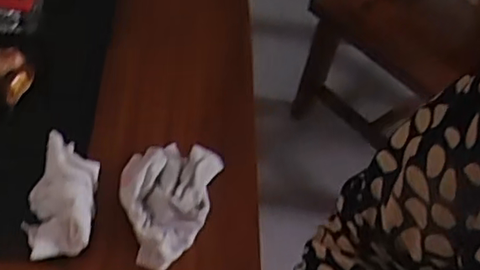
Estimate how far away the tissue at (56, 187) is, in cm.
59.3
